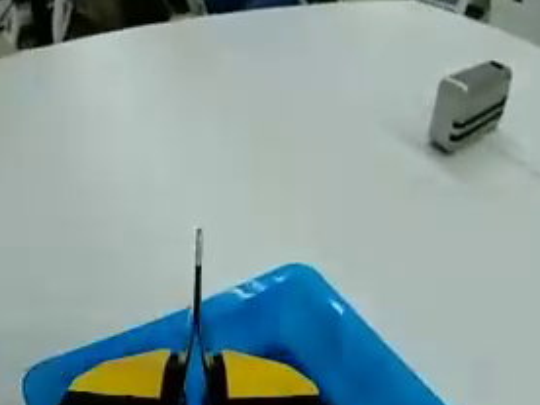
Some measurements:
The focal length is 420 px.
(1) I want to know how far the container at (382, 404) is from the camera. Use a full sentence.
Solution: From the lens, the container at (382, 404) is about 14.2 cm away.
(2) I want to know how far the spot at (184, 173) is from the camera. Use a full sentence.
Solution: From the lens, the spot at (184, 173) is about 30.9 cm away.
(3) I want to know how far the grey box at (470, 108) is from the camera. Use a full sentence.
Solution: From the lens, the grey box at (470, 108) is about 32.9 cm away.
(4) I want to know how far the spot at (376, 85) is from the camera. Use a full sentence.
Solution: From the lens, the spot at (376, 85) is about 46.7 cm away.
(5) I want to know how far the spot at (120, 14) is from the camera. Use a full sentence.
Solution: From the lens, the spot at (120, 14) is about 227.0 cm away.
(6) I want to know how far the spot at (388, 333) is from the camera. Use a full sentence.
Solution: From the lens, the spot at (388, 333) is about 20.8 cm away.
